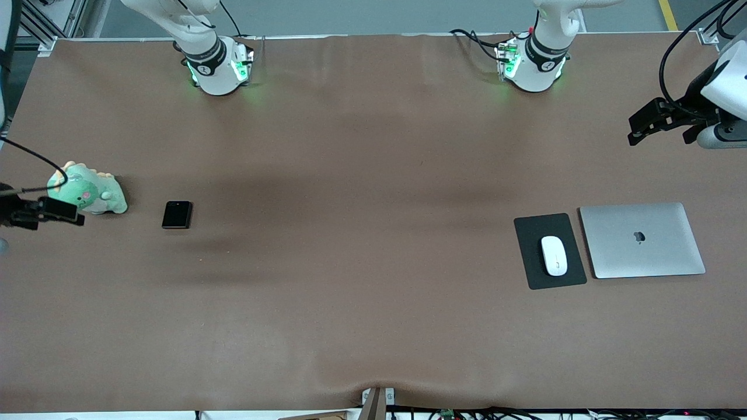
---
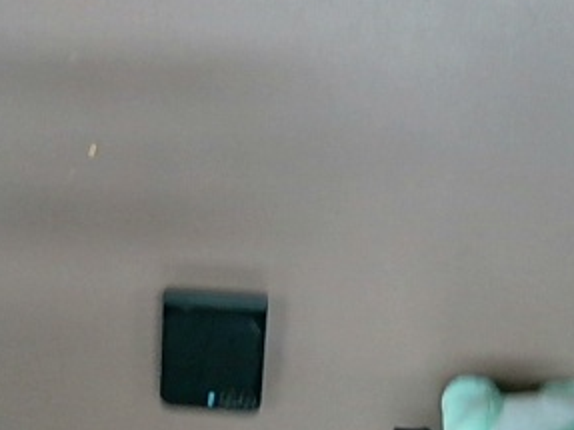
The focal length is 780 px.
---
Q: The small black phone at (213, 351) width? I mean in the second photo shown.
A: It's about 70 mm across.
